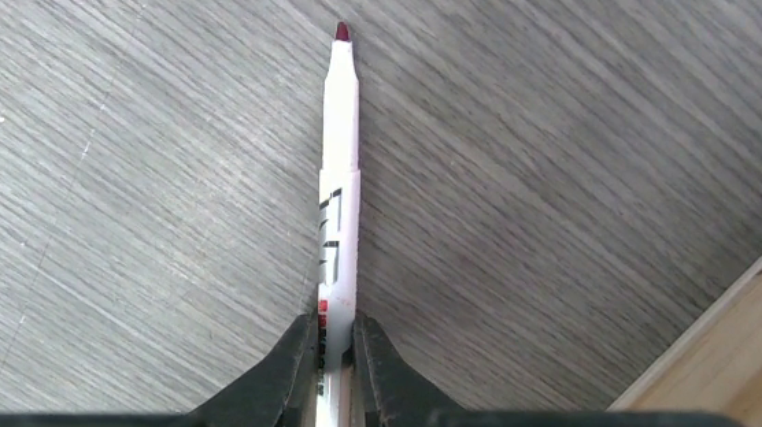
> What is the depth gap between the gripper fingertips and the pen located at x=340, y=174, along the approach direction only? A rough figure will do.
2 centimetres
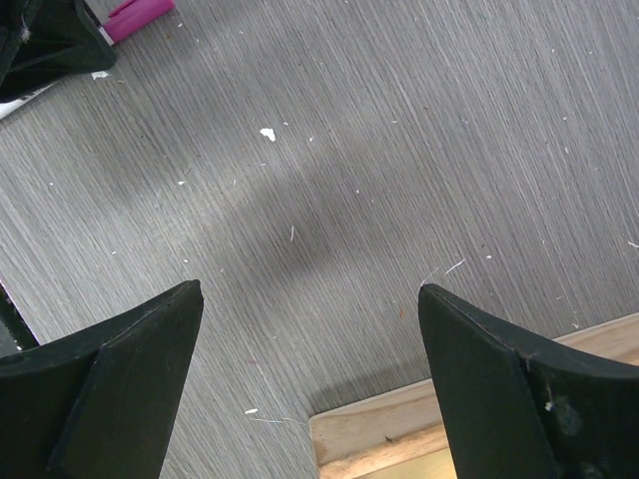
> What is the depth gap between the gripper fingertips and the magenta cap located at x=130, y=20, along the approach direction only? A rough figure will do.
17 centimetres
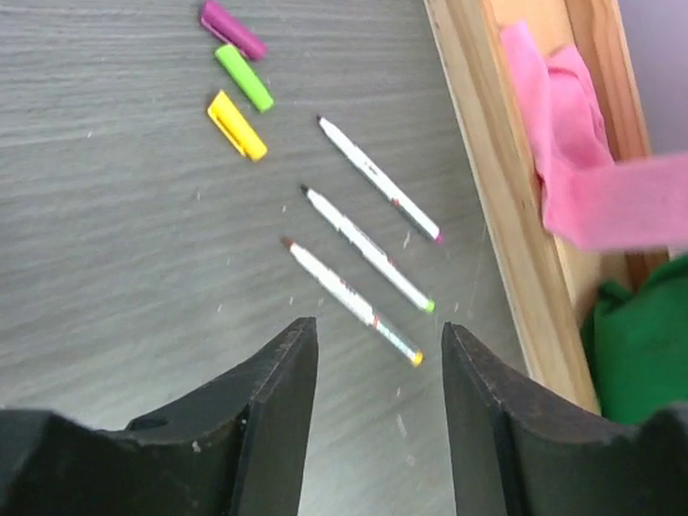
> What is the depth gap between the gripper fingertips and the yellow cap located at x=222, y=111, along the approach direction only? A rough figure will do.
17 centimetres
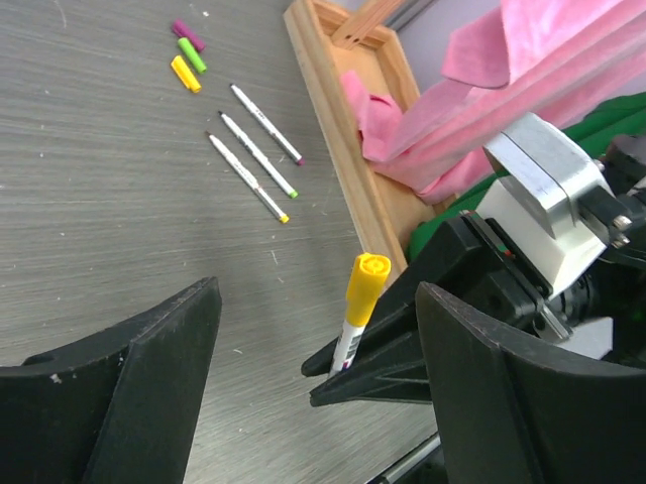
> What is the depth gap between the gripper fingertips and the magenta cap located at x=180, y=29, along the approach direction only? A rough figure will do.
40 centimetres
